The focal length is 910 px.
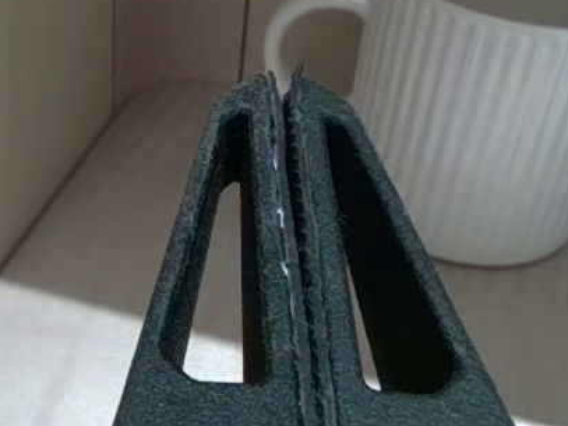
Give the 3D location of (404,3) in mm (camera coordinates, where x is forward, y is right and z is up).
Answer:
(299, 39, 69)

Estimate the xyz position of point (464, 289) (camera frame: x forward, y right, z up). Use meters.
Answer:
(0.320, 0.060, -0.025)

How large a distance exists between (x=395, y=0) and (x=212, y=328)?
0.122 m

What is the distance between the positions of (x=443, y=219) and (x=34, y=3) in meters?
0.159

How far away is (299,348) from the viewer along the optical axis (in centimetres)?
8.7

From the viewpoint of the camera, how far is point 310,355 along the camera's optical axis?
8.7cm

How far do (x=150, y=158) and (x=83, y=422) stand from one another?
13.2 centimetres

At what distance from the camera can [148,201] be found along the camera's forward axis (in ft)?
1.108

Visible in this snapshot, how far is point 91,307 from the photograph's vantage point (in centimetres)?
29.0

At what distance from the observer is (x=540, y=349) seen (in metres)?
0.302

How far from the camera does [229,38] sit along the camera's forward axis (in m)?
0.403

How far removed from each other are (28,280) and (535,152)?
0.172 meters

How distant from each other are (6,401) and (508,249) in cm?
17.6

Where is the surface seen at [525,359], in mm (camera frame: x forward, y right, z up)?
(298, 75, -45)

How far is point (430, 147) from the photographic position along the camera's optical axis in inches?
12.46

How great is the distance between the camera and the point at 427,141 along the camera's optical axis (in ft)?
1.036

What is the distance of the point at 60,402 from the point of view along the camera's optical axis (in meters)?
0.259
